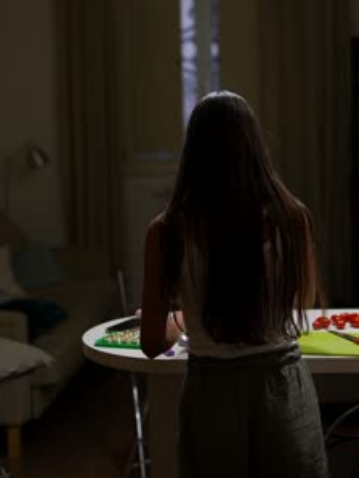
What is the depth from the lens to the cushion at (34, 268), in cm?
671.9
